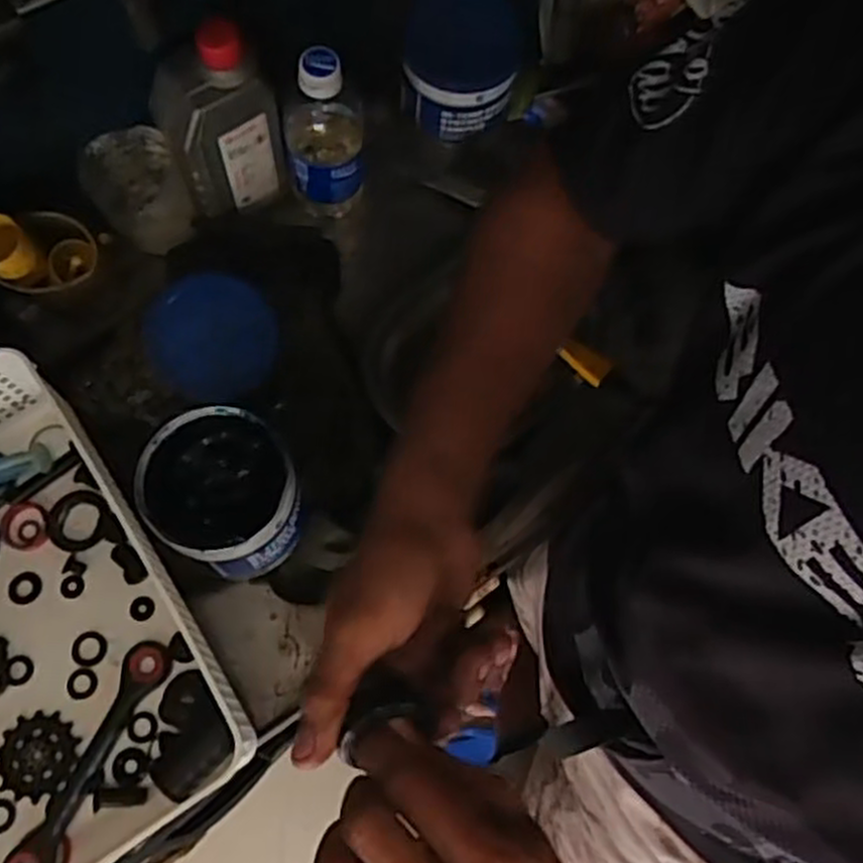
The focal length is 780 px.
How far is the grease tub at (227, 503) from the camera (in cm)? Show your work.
Opposite edges: (224, 406), (224, 579)
Real size ~ 12.4 cm
Size in pixels = 579 - 406 = 173 px
Depth = focal length * real size / size in pixels = 780 * 12.4 / 173 = 55.9 cm
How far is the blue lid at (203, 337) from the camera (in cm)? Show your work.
Opposite edges: (144, 337), (279, 337)
Real size ~ 10.8 cm
Size in pixels = 279 - 144 = 135 px
Depth = focal length * real size / size in pixels = 780 * 10.8 / 135 = 62.4 cm
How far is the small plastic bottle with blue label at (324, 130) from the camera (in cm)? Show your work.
Opposite edges: (323, 45), (323, 215)
Real size ~ 13.4 cm
Size in pixels = 215 - 45 = 170 px
Depth = focal length * real size / size in pixels = 780 * 13.4 / 170 = 61.5 cm
